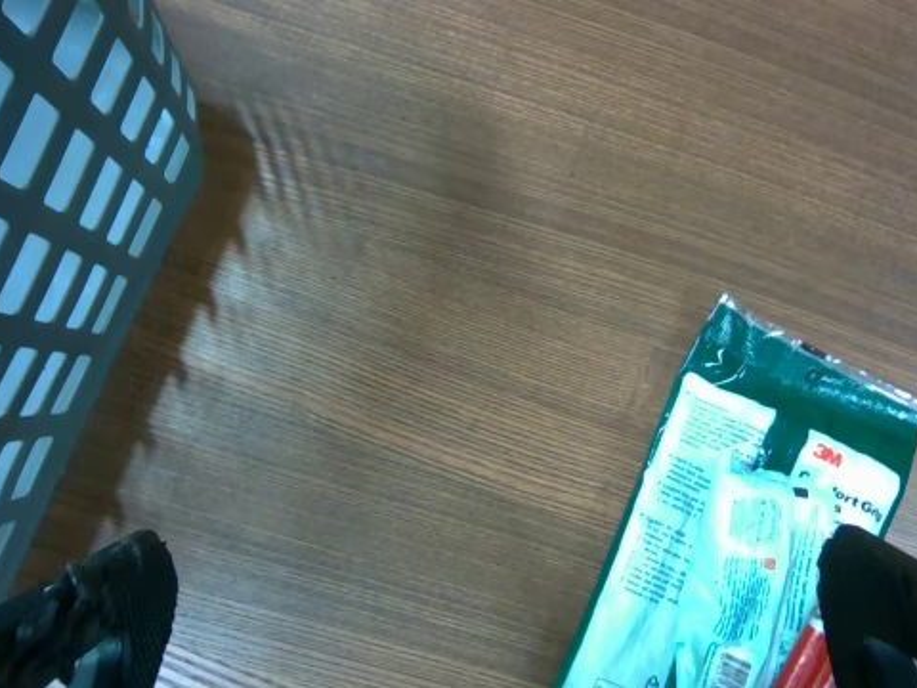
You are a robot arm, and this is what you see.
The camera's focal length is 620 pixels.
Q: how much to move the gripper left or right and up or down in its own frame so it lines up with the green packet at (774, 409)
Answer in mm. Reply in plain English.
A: The in-plane displacement from the gripper axis to the green packet at (774, 409) amounts to 145 millimetres to the right and 100 millimetres down.
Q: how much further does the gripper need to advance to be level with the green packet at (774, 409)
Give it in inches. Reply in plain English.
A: Projected onto the approach axis, the distance from the fingertips to the green packet at (774, 409) comes to 8.0 inches.
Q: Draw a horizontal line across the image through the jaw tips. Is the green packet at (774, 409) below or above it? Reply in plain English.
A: The green packet at (774, 409) appears above the jaw tips in the image.
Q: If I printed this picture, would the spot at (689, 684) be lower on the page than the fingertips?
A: Yes.
